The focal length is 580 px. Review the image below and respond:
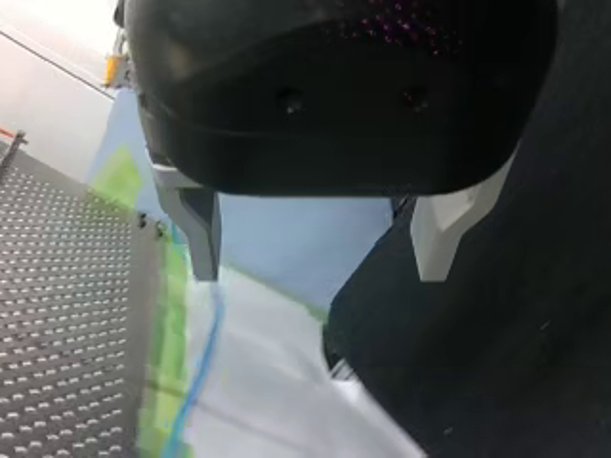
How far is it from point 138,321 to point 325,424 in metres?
0.263

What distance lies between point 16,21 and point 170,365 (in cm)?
90.0

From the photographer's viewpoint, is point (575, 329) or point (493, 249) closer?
point (575, 329)

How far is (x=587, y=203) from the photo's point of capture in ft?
2.378

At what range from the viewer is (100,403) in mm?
473

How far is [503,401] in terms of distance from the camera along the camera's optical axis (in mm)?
716

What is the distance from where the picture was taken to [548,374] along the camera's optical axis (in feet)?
2.262

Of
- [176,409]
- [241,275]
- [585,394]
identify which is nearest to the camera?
[176,409]

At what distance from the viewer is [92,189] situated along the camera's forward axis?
839mm

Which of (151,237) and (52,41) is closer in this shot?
(151,237)

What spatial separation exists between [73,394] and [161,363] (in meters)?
0.120

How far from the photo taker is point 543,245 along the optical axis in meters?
0.744

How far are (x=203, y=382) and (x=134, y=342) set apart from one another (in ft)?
0.273

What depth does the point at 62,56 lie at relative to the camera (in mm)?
1197

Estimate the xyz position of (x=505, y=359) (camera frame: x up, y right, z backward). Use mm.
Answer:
(-162, 247, -731)

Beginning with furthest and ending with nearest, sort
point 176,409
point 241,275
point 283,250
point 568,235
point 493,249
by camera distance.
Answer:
1. point 283,250
2. point 241,275
3. point 493,249
4. point 568,235
5. point 176,409

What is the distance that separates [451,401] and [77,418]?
0.494 meters

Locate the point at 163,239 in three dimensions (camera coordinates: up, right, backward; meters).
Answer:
(-0.015, -0.209, -0.842)

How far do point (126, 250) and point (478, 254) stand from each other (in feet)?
1.530

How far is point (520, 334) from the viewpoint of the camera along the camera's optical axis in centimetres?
72.9

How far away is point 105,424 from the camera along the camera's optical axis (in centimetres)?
45.7

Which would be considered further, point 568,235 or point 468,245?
point 468,245

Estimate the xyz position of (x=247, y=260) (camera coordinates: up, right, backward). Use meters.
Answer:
(-0.058, -0.108, -1.065)
